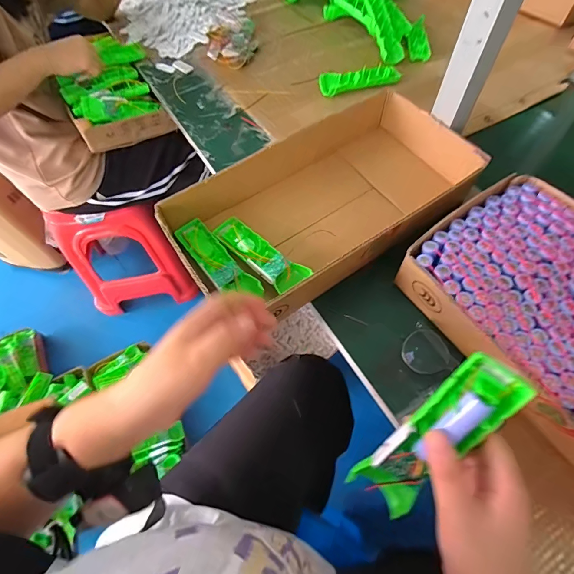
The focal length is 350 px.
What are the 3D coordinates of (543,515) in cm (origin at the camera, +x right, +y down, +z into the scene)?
(25.5, 22.7, 34.5)

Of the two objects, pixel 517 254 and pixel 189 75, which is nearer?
pixel 517 254

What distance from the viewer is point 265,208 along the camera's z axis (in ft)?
1.780

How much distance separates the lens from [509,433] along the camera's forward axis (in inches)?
15.45

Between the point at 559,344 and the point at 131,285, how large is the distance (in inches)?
46.80

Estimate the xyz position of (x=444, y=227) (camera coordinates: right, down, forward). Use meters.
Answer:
(0.198, -0.075, 0.437)

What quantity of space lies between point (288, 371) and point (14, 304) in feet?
5.245

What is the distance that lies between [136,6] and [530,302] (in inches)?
43.89

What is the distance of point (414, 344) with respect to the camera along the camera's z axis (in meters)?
0.456

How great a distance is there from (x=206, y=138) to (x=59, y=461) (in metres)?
0.570

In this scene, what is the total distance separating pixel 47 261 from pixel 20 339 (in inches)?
14.80

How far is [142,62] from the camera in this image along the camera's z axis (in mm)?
787

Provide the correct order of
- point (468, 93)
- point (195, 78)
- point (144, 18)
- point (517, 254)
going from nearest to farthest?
point (517, 254)
point (468, 93)
point (195, 78)
point (144, 18)

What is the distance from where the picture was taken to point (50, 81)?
72.3 cm

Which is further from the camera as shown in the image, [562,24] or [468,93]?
[562,24]

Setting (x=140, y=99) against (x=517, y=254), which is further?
(x=140, y=99)

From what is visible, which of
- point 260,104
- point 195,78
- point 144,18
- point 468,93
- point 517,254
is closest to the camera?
point 517,254

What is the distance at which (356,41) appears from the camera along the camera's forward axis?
0.804 m

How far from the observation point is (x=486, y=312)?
0.373 metres

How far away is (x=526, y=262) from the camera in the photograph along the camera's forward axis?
39.9cm

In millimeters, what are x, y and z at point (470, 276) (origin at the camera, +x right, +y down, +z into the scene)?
(207, -12, 393)

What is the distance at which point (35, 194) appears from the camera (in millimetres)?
834

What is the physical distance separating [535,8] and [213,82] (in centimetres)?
75.9
